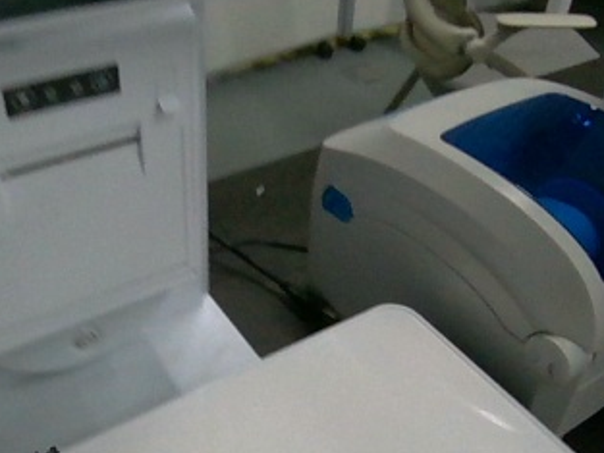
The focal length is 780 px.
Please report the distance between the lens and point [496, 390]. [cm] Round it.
approx. 43 cm
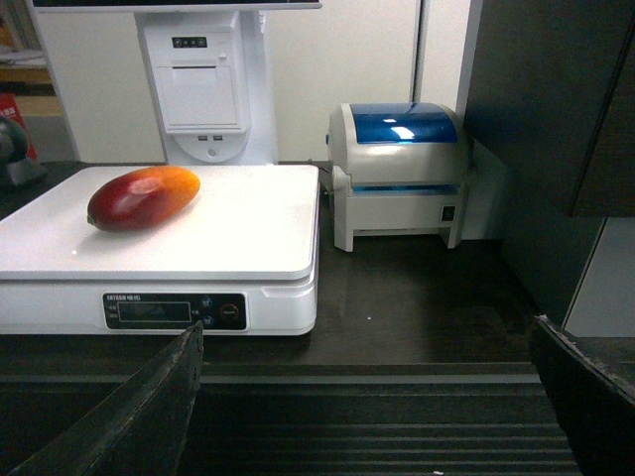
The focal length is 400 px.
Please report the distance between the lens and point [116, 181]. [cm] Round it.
approx. 39 cm
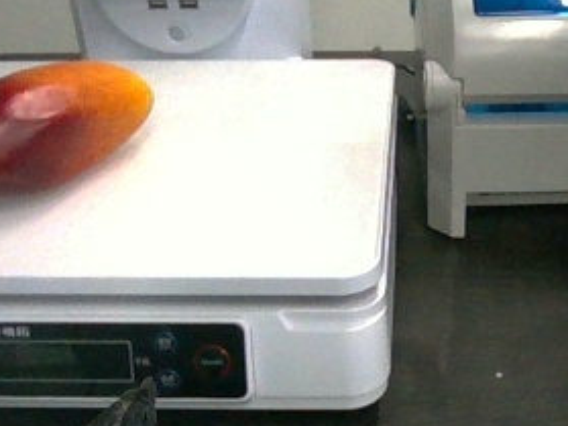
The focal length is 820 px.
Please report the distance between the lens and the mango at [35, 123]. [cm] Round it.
approx. 41 cm
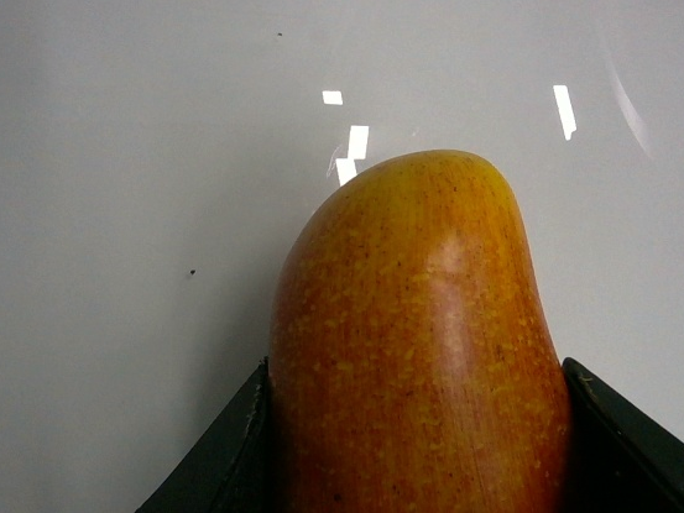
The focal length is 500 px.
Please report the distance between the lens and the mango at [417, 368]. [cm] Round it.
approx. 7 cm
